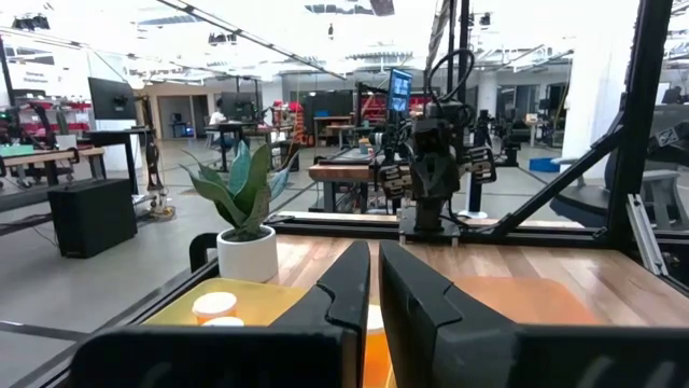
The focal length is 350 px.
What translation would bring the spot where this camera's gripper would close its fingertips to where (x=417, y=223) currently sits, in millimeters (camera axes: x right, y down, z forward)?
(144, 40, 658)

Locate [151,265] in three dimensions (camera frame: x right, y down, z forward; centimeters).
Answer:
(-159.1, 56.0, 281.1)

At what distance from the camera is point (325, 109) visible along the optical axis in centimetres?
548.1

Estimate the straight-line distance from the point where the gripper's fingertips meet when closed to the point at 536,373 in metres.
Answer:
0.074

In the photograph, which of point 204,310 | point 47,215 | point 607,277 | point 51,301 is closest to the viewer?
point 204,310

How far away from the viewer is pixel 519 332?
0.118 feet

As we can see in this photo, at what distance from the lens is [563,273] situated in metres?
0.594

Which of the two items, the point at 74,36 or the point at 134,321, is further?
the point at 74,36

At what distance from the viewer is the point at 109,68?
517.8 centimetres

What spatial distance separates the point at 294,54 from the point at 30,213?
382.0 cm

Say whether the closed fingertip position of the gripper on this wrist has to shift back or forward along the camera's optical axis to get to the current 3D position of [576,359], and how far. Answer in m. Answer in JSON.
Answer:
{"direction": "back", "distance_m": 0.073}

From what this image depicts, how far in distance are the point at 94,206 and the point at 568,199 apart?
12.040ft

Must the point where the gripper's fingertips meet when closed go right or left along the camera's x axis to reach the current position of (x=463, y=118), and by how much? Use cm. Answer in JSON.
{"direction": "right", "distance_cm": 20.0}

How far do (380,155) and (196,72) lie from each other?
4.739 metres

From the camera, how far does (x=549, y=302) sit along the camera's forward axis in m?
0.427

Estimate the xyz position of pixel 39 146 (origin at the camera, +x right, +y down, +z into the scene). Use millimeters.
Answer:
(-2909, -478, 3257)

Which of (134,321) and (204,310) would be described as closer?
(204,310)

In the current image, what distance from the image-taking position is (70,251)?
2.965m

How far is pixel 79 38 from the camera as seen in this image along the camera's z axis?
16.589 feet

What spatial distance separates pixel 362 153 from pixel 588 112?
2985 millimetres

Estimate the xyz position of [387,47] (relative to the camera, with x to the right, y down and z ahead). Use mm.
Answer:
(604, -2253, 5271)

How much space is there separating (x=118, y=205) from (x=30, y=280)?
889mm

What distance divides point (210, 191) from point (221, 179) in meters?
0.027

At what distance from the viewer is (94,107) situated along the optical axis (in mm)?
3540

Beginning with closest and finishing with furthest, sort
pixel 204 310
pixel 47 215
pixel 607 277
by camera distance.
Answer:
pixel 204 310 < pixel 607 277 < pixel 47 215

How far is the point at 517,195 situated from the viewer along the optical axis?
4.003 m
